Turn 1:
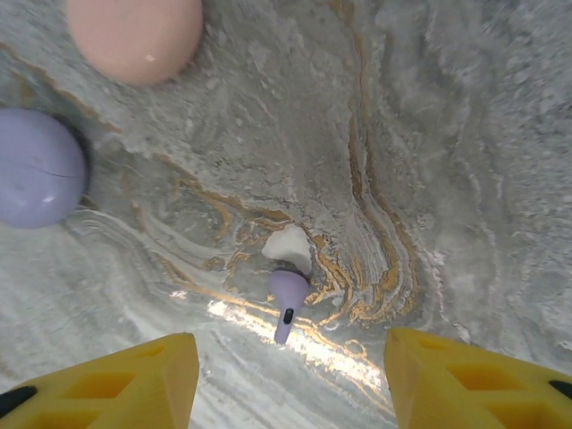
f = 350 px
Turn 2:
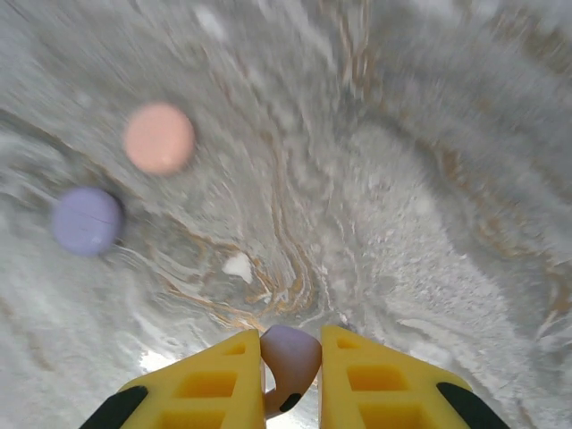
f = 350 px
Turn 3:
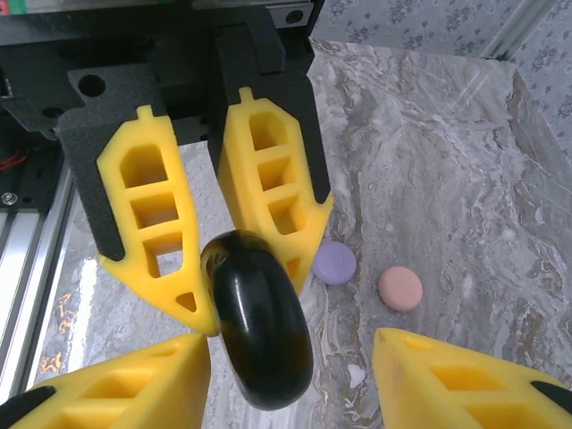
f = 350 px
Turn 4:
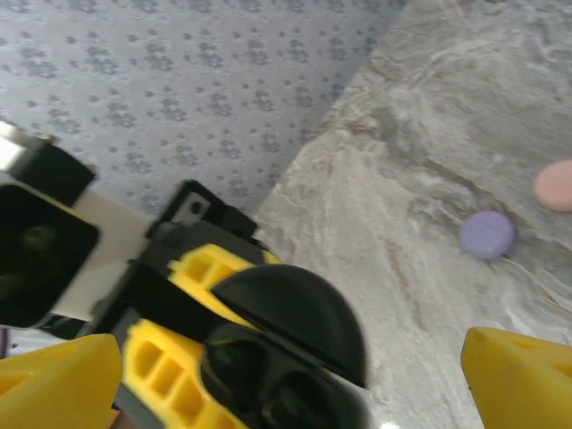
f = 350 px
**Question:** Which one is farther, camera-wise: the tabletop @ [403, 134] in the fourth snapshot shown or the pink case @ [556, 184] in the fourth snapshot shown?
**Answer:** The tabletop.

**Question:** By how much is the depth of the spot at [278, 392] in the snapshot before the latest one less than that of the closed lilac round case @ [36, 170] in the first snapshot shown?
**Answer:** 4.8 cm.

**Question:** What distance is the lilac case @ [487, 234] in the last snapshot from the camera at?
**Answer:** Approx. 33.6 cm.

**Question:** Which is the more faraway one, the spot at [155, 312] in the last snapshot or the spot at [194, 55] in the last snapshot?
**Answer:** The spot at [194, 55] in the last snapshot.

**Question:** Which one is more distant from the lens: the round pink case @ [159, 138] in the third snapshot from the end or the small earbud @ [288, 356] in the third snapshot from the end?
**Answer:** The round pink case.

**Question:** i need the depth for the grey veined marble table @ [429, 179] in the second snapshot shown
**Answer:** Approx. 22.3 cm.

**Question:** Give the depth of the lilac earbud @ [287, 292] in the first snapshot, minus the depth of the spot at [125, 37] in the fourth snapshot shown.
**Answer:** -41.8 cm.

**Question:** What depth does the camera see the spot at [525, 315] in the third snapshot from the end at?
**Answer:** Approx. 20.8 cm.

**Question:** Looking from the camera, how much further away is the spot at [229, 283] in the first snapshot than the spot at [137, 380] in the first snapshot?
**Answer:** Approx. 8.4 cm.

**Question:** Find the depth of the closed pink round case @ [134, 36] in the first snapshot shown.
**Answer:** Approx. 11.8 cm.

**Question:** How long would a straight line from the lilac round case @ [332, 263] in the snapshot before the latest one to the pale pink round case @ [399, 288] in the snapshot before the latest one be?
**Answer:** Approx. 7.8 cm.

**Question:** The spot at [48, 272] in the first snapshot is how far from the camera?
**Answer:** Approx. 16.6 cm.

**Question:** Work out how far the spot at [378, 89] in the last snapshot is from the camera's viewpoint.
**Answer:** Approx. 59.7 cm.

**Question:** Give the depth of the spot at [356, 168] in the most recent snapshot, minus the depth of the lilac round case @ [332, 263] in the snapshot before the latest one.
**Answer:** 16.9 cm.

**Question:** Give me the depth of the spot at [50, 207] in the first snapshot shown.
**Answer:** Approx. 13.9 cm.

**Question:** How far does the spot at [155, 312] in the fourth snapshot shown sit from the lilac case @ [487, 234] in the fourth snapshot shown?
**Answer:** Approx. 31.5 cm.

